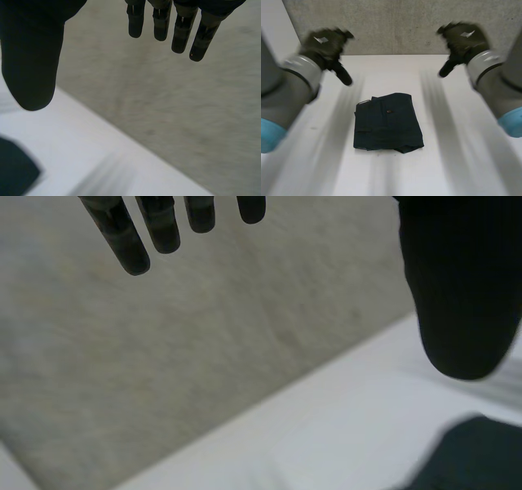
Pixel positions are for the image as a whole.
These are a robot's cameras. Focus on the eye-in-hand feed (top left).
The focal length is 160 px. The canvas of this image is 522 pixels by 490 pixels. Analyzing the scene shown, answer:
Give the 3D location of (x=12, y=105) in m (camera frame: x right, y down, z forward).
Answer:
(-0.366, 0.026, 0.499)

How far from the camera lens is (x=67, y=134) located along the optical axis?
20.13 inches

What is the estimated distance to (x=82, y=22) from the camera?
0.720 meters

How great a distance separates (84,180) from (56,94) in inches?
16.90

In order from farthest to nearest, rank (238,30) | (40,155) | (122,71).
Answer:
(122,71) → (238,30) → (40,155)

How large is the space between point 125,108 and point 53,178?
38.6 centimetres

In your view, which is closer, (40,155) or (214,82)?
(40,155)

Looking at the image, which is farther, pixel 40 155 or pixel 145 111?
pixel 145 111

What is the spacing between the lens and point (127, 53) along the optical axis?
2.190 feet

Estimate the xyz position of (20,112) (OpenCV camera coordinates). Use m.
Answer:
(-0.331, 0.049, 0.485)

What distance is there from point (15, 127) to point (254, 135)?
751 millimetres

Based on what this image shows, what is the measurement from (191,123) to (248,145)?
0.203m

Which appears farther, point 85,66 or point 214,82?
point 85,66

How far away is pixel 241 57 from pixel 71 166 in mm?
630

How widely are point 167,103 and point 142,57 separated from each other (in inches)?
8.19

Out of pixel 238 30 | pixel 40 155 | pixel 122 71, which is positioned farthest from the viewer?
pixel 122 71

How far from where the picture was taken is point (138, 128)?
0.681m

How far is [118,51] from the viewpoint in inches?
26.71

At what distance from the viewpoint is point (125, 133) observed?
0.700m

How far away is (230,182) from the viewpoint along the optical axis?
589 millimetres

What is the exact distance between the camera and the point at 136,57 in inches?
25.91

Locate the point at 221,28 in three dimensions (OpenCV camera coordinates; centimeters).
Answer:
(32.1, -23.7, 54.9)

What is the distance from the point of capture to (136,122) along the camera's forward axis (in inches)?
26.85
